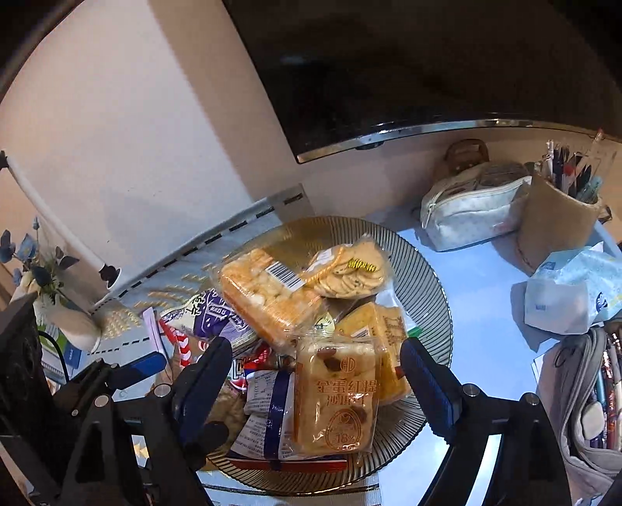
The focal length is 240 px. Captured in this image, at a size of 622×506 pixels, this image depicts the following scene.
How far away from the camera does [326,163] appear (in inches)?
11.69

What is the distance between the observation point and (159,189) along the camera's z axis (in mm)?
287

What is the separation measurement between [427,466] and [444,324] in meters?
0.136

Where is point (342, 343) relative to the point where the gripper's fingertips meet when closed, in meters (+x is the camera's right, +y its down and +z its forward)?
(0.018, 0.009, 0.024)

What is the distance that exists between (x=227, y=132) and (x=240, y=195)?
97mm

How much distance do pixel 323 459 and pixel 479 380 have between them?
6.64 inches

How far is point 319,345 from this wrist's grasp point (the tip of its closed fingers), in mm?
22

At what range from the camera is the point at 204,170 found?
281 mm

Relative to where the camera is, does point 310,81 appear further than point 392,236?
No

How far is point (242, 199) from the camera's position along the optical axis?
32.6 centimetres

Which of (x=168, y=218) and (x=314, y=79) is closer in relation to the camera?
(x=314, y=79)

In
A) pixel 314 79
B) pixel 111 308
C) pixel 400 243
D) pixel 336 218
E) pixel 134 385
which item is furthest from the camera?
pixel 111 308

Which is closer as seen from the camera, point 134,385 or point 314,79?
point 314,79

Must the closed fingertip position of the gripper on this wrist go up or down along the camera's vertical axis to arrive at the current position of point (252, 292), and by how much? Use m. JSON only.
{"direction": "up", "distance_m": 0.023}

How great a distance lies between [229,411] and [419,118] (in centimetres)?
29.9

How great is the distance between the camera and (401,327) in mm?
186

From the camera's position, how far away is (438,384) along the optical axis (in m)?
0.071

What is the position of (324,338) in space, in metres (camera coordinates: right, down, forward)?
(0.008, 0.042, 0.154)

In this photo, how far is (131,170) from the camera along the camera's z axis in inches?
9.96

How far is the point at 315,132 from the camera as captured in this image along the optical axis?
169mm

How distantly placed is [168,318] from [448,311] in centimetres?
25.0

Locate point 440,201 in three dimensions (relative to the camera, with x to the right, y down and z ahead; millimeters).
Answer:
(151, -87, 246)

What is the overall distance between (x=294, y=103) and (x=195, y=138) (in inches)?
6.82

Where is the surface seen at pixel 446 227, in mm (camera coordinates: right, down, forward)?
(160, -57, 254)

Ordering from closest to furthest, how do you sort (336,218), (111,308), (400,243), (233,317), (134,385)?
(233,317), (400,243), (336,218), (134,385), (111,308)

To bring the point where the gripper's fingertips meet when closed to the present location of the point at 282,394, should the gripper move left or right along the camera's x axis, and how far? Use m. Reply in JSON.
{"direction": "left", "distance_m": 0.025}

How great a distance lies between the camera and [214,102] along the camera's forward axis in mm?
215
